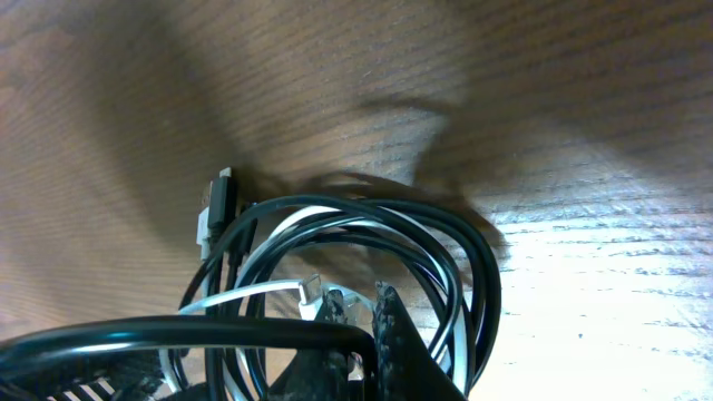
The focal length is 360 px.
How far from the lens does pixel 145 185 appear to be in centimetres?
18.9

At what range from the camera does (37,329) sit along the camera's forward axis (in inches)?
15.33

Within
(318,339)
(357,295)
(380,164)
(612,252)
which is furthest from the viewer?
(357,295)

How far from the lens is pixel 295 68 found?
121 mm

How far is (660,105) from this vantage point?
8.0cm

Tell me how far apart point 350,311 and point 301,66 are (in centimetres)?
9.1

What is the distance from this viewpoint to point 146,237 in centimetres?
20.8

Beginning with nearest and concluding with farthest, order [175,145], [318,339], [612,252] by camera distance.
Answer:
[318,339] < [612,252] < [175,145]

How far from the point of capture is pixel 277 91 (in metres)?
0.128

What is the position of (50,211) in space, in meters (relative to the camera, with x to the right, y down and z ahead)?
(-0.220, 0.009, 0.260)

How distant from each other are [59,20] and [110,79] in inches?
1.57

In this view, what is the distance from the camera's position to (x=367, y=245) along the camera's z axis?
0.401ft

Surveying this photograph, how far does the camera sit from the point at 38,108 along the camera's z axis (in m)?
0.214

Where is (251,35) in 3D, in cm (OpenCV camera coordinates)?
(-3.5, -5.7, 12.5)

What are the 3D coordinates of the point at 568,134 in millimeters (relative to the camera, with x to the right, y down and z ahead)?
(54, -16, 91)

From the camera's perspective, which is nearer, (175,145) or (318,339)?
(318,339)

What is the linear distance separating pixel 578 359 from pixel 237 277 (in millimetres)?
116

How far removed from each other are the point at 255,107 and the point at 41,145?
0.621ft

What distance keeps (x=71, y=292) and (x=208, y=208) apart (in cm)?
24.3

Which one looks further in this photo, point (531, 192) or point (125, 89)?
point (125, 89)

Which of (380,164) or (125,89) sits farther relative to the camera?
(125,89)

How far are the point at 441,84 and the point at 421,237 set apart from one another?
0.045 metres

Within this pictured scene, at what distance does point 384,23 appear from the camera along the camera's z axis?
0.102 m
